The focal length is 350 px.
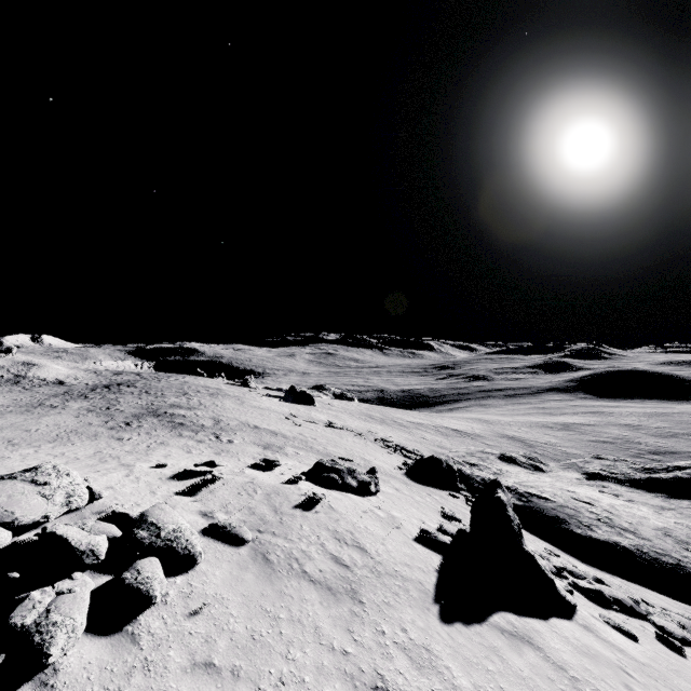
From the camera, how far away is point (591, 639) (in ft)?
30.0

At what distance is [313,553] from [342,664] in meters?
3.02

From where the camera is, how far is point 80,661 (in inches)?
191

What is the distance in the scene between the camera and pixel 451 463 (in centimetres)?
2617

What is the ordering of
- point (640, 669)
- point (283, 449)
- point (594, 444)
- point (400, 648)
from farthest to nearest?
1. point (594, 444)
2. point (283, 449)
3. point (640, 669)
4. point (400, 648)

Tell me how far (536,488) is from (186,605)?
26005 mm

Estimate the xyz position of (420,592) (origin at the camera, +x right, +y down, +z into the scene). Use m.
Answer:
(1.87, 6.16, 8.63)

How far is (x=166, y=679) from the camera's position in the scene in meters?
4.95

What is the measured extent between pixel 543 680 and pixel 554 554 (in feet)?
38.8

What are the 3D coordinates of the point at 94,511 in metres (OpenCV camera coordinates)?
(-5.98, 3.95, 8.23)

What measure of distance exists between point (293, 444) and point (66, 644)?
66.7ft

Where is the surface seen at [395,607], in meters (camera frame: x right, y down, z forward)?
(1.14, 5.93, 7.83)

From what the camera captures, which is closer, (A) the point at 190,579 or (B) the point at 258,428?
(A) the point at 190,579

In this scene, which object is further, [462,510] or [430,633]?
[462,510]

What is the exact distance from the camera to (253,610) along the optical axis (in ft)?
21.6

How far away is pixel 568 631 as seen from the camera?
30.1 feet

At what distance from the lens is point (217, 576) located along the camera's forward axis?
7211mm

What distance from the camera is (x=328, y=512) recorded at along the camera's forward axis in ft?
37.6

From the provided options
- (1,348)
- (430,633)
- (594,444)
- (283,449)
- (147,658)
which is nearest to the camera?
(147,658)

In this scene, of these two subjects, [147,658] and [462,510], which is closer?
[147,658]

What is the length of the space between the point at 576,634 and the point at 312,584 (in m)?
7.36

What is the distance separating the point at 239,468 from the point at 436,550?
8.88 m

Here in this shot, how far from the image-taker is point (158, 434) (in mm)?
22641
